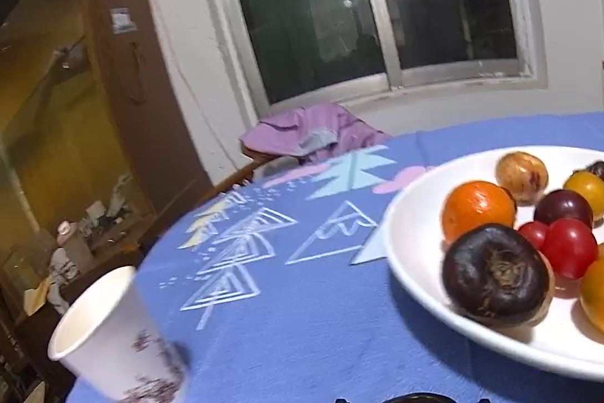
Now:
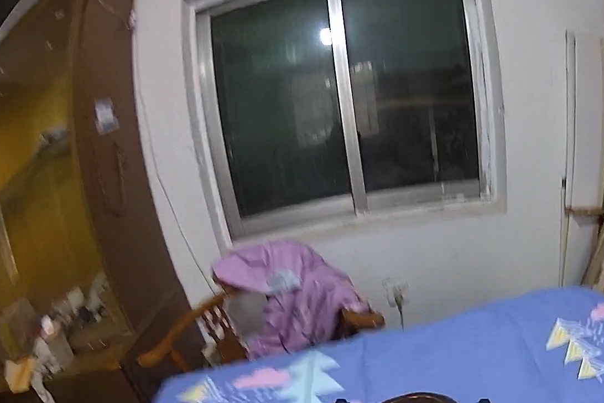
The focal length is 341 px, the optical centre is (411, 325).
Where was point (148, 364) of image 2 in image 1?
hidden
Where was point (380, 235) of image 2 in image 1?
[418, 106]
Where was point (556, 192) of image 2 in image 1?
[598, 73]
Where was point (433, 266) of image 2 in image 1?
hidden
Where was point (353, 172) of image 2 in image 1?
[386, 51]
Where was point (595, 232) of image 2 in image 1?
out of view
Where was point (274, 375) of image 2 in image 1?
[311, 169]
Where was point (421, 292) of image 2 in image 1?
hidden
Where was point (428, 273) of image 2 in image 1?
hidden
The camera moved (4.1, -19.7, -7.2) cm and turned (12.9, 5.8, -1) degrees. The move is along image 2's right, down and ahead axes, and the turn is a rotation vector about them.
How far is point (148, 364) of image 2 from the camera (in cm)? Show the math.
Match in image 1: hidden, so can't triangulate
Depth ≈ 73.5 cm
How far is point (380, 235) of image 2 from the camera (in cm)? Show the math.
Match in image 1: (418, 106)
Lens distortion: too large to triangulate
Depth ≈ 128.2 cm
